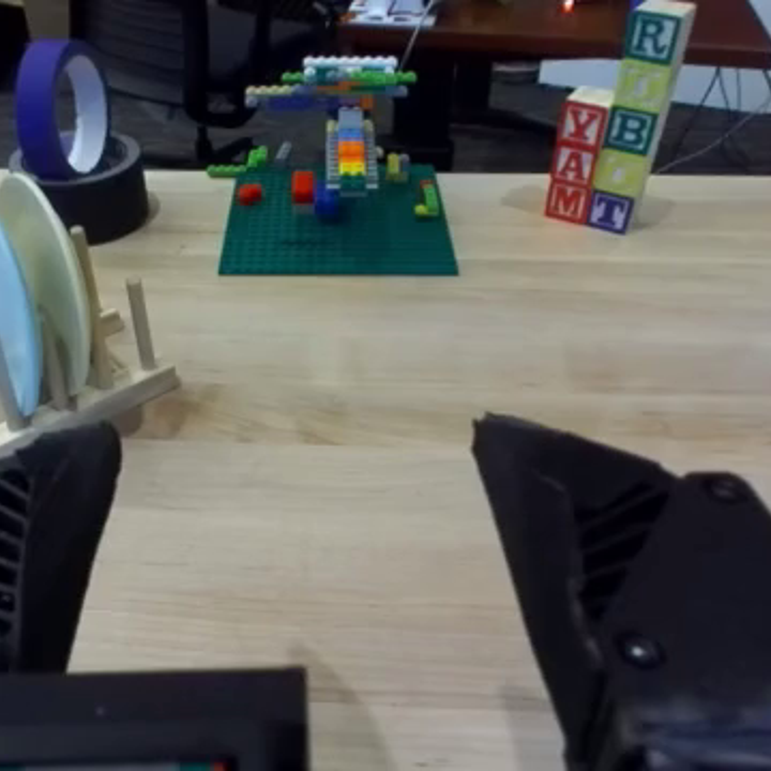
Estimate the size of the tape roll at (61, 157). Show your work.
True size ≈ 8.6 cm
Edges: (62, 41), (62, 178)
Apparent size = 178 - 41 = 137 px
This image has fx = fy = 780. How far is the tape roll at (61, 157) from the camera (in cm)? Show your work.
Distance = focal length * true size / apparent size = 780 * 8.6 / 137 = 49.0 cm
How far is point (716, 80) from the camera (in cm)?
260.2
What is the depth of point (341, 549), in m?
0.351
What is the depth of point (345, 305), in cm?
49.5
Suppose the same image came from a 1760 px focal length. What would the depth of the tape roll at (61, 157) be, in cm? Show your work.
Distance = focal length * true size / apparent size = 1760 * 8.6 / 137 = 110.5 cm
